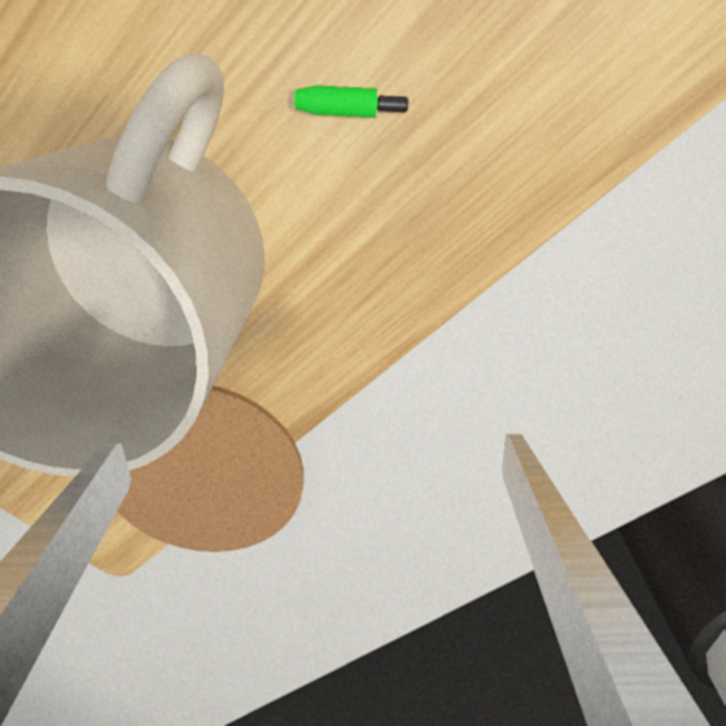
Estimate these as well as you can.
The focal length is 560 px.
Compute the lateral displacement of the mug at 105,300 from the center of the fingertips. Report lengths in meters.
left by 0.098 m
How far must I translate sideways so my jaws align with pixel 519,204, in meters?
right by 0.070 m
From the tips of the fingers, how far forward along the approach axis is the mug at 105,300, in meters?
0.138 m
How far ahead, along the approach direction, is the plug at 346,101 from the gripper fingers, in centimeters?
12.8 cm
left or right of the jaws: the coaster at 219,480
left
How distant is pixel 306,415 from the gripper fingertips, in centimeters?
16.3 cm
